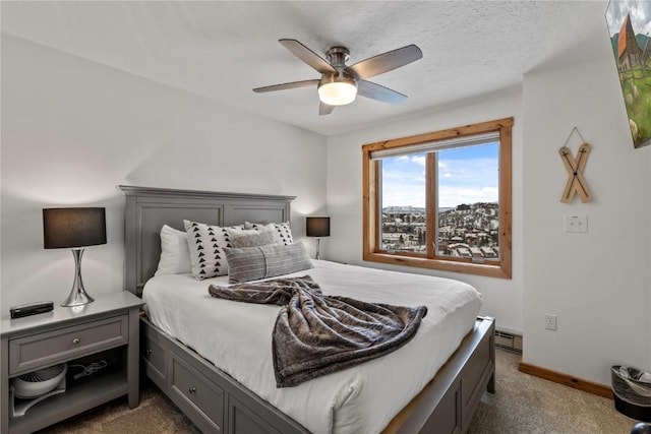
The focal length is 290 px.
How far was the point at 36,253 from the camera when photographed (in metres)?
2.03

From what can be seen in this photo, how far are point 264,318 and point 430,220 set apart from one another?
8.61 ft

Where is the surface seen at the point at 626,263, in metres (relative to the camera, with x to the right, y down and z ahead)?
(2.08, 0.32, 2.03)

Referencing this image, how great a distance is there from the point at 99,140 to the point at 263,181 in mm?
1623

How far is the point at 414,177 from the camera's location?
3.67 meters

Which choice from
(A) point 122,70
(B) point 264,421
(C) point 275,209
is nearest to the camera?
(B) point 264,421

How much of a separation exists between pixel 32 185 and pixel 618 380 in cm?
416

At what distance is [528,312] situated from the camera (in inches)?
95.3

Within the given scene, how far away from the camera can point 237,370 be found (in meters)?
1.35

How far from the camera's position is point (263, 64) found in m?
2.29

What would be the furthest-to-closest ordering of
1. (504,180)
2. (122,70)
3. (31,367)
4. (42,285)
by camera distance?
(504,180), (122,70), (42,285), (31,367)

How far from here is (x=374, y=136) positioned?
12.7 feet

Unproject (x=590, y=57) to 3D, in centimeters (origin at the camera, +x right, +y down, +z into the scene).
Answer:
(194, -117, 215)

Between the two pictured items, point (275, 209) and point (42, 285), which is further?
point (275, 209)

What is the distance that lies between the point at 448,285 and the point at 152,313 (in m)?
2.10

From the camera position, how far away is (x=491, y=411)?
1.93 meters

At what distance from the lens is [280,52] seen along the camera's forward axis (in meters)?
2.12

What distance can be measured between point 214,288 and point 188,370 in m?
0.47

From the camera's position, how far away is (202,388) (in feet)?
5.13

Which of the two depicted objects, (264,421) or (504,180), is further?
(504,180)

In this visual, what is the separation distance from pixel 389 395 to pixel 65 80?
9.60 feet

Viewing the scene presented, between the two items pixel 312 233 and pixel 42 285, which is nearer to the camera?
pixel 42 285

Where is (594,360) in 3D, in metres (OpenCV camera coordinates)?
(1.97, 1.05, 2.14)
